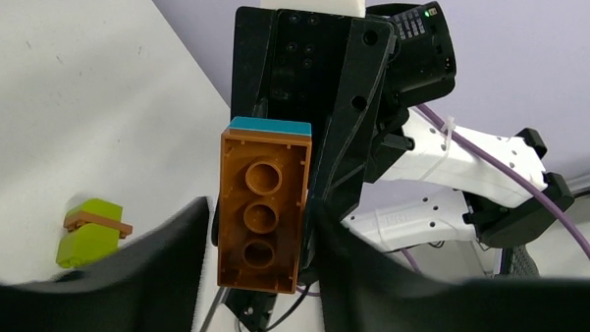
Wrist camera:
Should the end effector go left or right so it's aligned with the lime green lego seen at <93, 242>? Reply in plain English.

Horizontally, the lime green lego seen at <93, 242> is offset from the gripper to the left.

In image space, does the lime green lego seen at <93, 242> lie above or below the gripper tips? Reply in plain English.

The lime green lego seen at <93, 242> appears below the gripper tips in the picture.

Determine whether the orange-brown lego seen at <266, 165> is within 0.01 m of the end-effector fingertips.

no

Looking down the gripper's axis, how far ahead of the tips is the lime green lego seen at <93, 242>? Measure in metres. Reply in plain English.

Depth-wise, along the approach, the lime green lego seen at <93, 242> lies in front of the fingers by 0.099 m.

